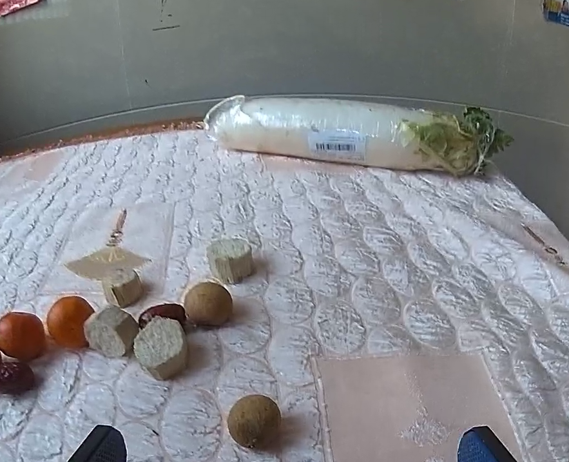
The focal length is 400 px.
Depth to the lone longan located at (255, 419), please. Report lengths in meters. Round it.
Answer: 0.16 m.
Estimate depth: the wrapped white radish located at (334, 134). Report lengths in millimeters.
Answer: 411 mm.
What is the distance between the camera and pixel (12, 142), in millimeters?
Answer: 733 mm.
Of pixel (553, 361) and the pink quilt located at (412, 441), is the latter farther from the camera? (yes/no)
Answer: No.
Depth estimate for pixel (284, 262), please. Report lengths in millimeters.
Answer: 288 mm.
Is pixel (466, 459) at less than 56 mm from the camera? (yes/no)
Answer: No.
